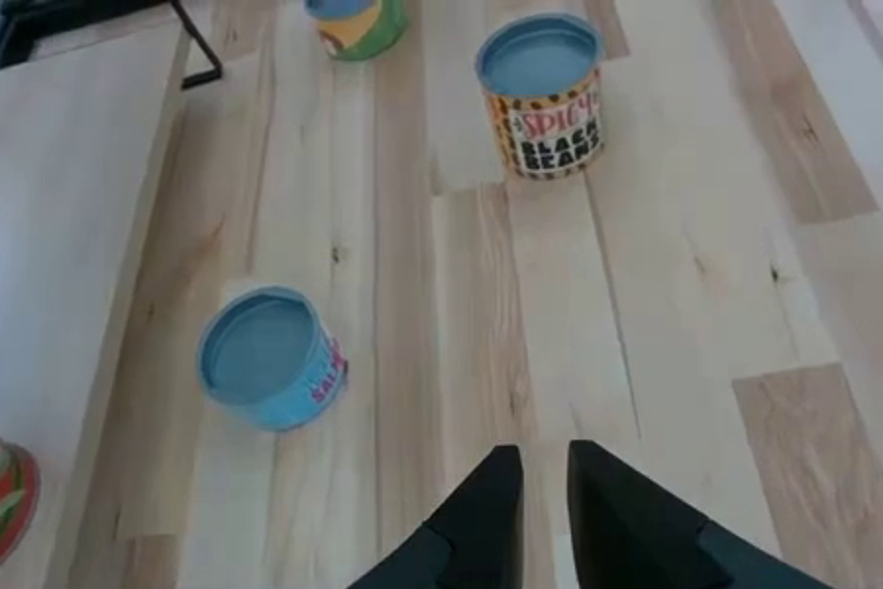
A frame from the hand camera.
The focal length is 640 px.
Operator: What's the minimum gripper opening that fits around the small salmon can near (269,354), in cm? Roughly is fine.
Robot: 6 centimetres
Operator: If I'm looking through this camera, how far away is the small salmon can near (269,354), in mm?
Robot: 314 millimetres
